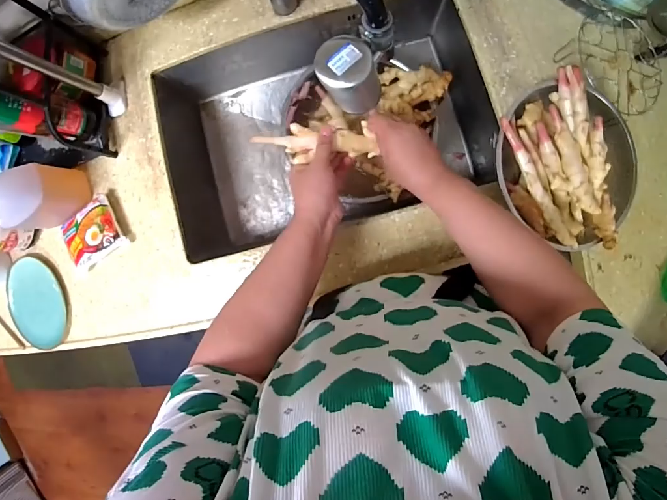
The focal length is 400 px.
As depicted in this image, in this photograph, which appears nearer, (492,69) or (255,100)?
(492,69)

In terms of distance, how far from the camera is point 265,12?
59.1 centimetres

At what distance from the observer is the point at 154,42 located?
2.027ft

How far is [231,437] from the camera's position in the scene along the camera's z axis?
0.279m

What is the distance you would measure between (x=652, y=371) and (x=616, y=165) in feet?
1.883

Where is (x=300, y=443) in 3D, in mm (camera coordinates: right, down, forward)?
(-21, 123, 232)

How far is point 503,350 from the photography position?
0.961 feet

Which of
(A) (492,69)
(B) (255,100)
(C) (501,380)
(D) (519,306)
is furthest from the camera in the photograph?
(B) (255,100)

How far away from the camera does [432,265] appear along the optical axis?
0.625 meters

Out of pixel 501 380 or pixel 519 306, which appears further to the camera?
pixel 519 306

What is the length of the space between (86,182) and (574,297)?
0.772 m

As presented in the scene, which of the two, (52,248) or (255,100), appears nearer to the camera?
(52,248)

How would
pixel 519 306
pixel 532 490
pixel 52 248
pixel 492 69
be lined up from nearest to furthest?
pixel 532 490 → pixel 519 306 → pixel 492 69 → pixel 52 248

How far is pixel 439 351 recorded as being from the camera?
0.296 metres

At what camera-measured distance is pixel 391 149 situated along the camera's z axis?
0.505 m

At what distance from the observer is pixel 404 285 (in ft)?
1.569

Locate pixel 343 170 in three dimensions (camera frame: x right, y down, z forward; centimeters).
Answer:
(1.4, -11.3, 56.7)

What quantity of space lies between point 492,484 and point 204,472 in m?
0.181

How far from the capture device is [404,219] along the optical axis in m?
0.616

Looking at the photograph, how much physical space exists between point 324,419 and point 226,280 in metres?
0.441

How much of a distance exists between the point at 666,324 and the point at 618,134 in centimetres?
39.9

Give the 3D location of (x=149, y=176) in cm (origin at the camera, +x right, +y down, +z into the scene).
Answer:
(-31.6, -11.8, 63.4)

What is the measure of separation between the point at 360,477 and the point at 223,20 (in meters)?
0.686
